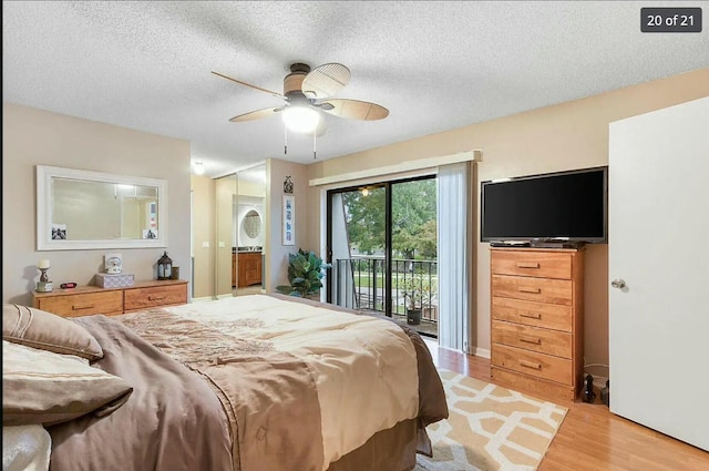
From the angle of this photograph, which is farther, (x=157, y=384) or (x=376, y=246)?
(x=376, y=246)

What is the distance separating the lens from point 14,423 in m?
0.90

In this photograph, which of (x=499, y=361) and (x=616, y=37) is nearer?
(x=616, y=37)

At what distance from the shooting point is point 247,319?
214 cm

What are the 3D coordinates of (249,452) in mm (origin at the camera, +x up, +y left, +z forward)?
(-687, 331, 1148)

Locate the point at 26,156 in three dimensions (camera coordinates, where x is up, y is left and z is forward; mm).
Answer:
(700, 2924, 3230)

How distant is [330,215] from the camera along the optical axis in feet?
18.0

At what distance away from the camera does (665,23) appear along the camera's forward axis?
2.00 metres

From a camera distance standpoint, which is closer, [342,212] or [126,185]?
[126,185]

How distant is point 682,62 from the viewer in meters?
2.44

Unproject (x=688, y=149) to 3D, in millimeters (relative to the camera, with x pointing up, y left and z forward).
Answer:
(529, -2046, 2223)

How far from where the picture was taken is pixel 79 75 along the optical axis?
261 cm

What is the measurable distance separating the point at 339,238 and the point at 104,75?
3.47 m

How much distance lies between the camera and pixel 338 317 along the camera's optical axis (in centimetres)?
212

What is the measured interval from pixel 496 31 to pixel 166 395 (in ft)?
7.77

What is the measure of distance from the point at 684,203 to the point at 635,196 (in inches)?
10.3

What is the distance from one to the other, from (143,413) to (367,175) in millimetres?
3954

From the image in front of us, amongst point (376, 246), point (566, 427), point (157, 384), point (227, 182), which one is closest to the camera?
point (157, 384)

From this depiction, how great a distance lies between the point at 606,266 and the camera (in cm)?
293

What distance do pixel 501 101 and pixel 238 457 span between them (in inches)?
124

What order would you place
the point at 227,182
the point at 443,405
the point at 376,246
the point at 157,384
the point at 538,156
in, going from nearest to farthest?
the point at 157,384 → the point at 443,405 → the point at 538,156 → the point at 376,246 → the point at 227,182

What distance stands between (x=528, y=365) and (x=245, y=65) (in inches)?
123

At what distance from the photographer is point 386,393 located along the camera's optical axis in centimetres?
166
